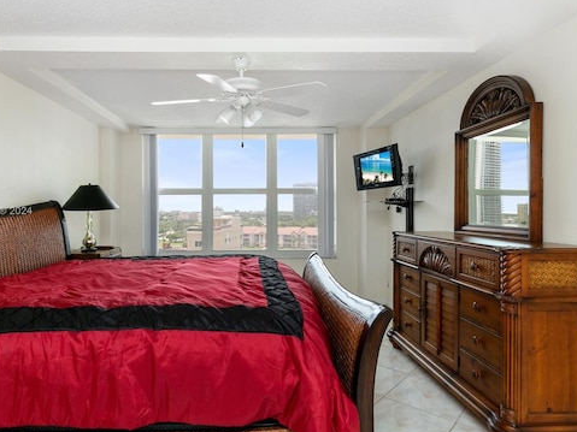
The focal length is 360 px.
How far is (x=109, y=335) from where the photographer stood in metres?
1.51

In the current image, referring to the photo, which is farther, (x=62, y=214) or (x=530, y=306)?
(x=62, y=214)

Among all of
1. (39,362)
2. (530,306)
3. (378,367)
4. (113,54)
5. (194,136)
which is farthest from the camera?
(194,136)

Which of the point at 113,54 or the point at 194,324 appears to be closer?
the point at 194,324

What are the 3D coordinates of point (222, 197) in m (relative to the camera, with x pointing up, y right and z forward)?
(0.27, -0.99, 5.20)

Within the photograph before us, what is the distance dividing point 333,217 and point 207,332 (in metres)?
3.86

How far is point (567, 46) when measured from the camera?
221 cm

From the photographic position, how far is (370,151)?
14.6ft

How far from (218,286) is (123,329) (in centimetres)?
59

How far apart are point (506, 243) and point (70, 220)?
164 inches

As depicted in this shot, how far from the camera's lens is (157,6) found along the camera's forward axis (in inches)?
80.0

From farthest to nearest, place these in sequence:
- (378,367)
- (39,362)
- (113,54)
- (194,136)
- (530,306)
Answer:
(194,136) > (378,367) > (113,54) > (530,306) > (39,362)

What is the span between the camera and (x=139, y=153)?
4953 mm

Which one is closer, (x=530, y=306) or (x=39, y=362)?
(x=39, y=362)

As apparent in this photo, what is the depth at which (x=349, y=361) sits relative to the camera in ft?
5.32

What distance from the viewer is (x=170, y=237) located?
5141 mm

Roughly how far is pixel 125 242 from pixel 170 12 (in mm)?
3671

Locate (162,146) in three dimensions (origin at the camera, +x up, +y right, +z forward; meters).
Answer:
(1.03, -1.88, 5.13)

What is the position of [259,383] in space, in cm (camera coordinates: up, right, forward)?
(-70, -13, 150)

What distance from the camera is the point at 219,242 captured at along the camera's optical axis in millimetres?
5191

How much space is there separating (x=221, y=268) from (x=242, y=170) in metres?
2.82

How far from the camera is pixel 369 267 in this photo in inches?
192

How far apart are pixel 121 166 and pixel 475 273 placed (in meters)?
4.57
